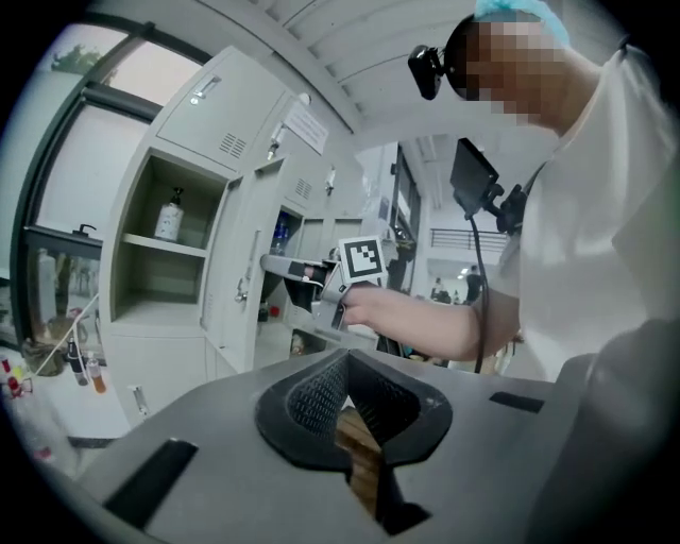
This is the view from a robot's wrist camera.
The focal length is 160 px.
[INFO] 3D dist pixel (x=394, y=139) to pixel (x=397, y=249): 118.1 centimeters
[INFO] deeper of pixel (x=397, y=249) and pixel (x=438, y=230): pixel (x=438, y=230)
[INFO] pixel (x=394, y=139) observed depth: 133.6 centimeters
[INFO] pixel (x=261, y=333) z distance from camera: 51.5 centimeters
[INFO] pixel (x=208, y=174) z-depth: 33.2 centimeters
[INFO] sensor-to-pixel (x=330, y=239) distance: 55.6 centimeters
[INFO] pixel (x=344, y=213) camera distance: 81.0 centimeters
